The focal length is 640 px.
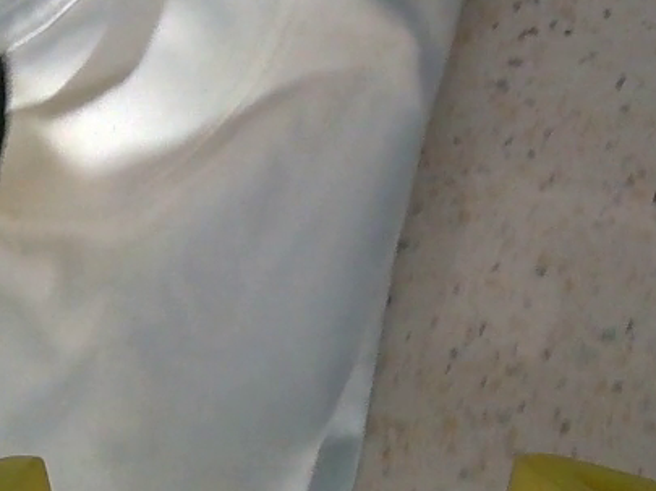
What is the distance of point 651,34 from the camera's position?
151 millimetres

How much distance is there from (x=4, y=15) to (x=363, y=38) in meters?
0.08

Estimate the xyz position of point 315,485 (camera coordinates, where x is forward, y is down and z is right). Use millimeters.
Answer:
(175, 66, -4)

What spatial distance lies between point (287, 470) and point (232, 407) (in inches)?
0.66

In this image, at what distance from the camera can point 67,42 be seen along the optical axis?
0.13m

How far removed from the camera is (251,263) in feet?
0.44

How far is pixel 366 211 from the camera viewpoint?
137 mm

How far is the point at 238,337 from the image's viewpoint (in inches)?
5.19

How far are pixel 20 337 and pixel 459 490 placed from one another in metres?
0.12

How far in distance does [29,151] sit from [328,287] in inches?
3.16

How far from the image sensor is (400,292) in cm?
16.9

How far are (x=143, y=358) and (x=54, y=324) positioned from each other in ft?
0.10

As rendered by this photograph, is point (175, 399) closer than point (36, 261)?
Yes

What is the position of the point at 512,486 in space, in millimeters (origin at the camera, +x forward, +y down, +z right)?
(94, 35, 27)

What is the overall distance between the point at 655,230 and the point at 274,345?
9.0cm

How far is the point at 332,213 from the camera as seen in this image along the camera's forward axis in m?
0.14

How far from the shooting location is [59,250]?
156mm

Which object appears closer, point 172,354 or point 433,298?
point 172,354

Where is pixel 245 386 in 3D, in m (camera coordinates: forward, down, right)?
(0.129, 0.029, -0.017)

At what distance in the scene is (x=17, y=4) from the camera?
0.447 feet
